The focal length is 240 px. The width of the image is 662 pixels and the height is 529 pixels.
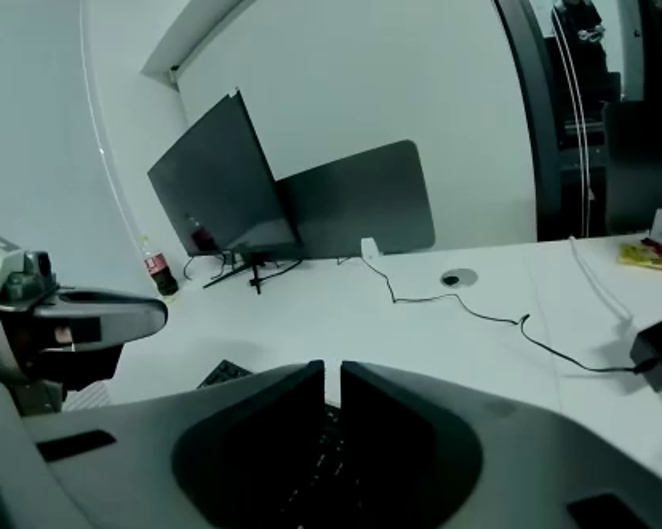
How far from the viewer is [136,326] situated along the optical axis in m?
0.149

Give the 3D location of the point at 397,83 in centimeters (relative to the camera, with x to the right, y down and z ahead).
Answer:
(18.0, -48.5, 54.3)

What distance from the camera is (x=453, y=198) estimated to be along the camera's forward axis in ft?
2.039

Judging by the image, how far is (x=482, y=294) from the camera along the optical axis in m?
0.347

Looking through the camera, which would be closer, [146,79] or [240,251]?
[240,251]

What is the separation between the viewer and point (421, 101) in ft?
1.766

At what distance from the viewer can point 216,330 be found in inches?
20.36

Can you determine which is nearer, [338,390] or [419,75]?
[338,390]

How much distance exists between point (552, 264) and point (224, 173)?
707 millimetres

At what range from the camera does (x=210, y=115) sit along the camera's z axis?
0.457 meters

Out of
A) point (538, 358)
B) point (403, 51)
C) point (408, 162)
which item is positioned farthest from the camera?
point (403, 51)

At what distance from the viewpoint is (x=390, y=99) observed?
1.878ft

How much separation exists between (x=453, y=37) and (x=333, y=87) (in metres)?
0.364

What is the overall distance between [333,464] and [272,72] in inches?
39.05

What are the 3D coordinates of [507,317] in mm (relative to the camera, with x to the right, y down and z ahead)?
(240, 75, 287)

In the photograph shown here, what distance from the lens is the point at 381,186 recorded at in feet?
1.627

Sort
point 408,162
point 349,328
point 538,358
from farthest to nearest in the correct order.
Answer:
point 408,162 > point 349,328 > point 538,358

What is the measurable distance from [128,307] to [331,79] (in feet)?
2.508

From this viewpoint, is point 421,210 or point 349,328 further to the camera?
point 421,210

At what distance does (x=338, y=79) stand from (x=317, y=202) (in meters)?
0.396

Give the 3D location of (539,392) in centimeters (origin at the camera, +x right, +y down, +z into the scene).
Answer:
(20.6, 13.1, 18.4)

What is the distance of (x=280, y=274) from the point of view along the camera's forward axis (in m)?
0.711

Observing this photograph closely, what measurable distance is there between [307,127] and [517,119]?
614 mm
